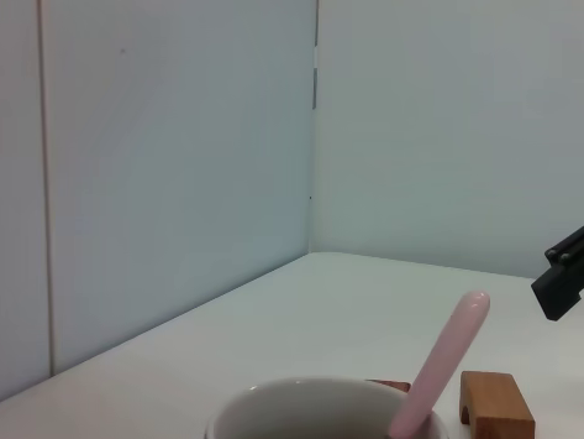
For this image, determine the depth of the spot at pixel <168, 386>. Round it.
0.47 m
So how far away from us is the spot at pixel <280, 104> in this picture? Round it.
0.72 m
What's the distance to the spot at pixel <579, 365> from the camera position? Round it.
0.52 m
Can you tell me which is farther away, the spot at pixel <525, 5> or the spot at pixel <31, 126>?
the spot at pixel <525, 5>
Check which of the spot at pixel <326, 29> and the spot at pixel <583, 438> is farther from the camera.
the spot at pixel <326, 29>
Say how far the spot at pixel <168, 386> is from the spot at pixel <280, 104>. Round it.
0.33 m
how far away is the spot at pixel <31, 126> from the spot at pixel <525, 5>
Round it.
0.47 m
